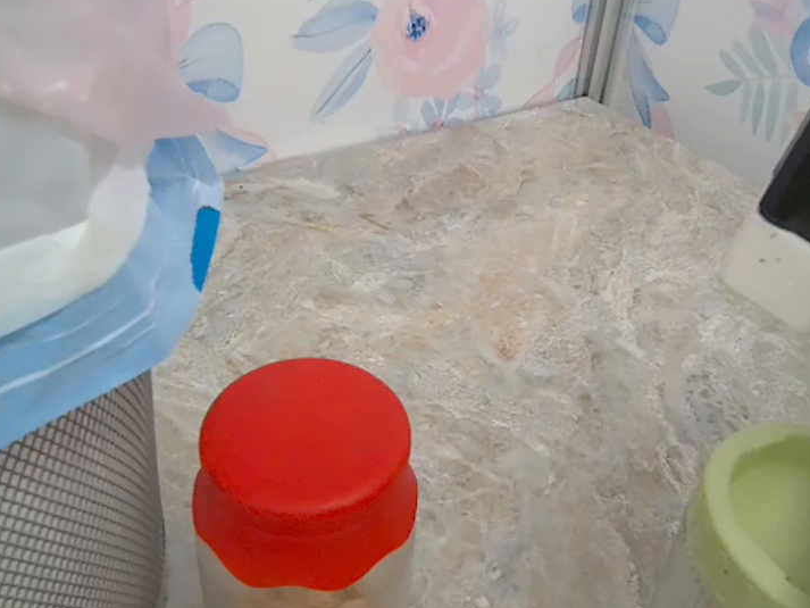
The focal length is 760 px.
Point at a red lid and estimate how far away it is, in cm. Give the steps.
Position in the image: (306, 485)
Edge pixels: (301, 585), (311, 359)
Span in pixels = sqrt((311 - 301)^2 + (585 - 359)^2) = 226 px
Physical span: about 6.7 cm
Distance = focal length * physical span / span in pixels = 760 * 6.7 / 226 = 22.5 cm
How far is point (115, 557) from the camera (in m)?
0.252
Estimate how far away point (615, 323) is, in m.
0.517
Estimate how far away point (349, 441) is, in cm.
23.2
